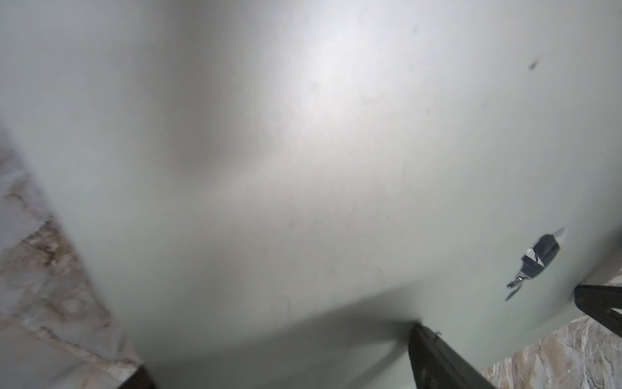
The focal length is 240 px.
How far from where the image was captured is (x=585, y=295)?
14.9 cm

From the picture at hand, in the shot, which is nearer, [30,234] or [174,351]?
[174,351]

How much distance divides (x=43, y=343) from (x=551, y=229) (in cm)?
25.0

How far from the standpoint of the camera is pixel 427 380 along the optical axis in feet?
0.27

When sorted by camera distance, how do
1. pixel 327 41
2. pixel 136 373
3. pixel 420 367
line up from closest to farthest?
pixel 327 41
pixel 136 373
pixel 420 367

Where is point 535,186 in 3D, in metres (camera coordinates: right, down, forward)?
(0.072, -0.002, 0.078)

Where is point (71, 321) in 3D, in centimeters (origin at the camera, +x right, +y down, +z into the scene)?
(-13.0, 6.4, 12.4)

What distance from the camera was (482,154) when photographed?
0.199 feet

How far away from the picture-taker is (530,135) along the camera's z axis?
0.06 metres

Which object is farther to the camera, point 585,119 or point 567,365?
point 567,365

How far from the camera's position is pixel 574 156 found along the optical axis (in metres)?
0.08

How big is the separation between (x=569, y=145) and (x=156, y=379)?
135 millimetres

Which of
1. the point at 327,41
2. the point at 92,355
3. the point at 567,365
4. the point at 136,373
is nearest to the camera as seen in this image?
the point at 327,41

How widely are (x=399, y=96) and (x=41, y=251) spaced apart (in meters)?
0.19

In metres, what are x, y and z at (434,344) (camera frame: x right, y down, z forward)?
(0.043, 0.048, 0.080)

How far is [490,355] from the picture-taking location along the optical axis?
15.1 centimetres

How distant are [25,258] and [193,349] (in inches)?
5.38

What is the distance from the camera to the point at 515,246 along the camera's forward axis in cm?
9.7

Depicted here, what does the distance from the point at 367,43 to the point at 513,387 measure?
0.967ft

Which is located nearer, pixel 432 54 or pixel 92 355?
pixel 432 54

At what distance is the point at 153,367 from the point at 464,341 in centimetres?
14.2

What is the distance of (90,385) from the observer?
4.77 inches

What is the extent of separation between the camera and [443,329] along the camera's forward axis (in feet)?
0.36
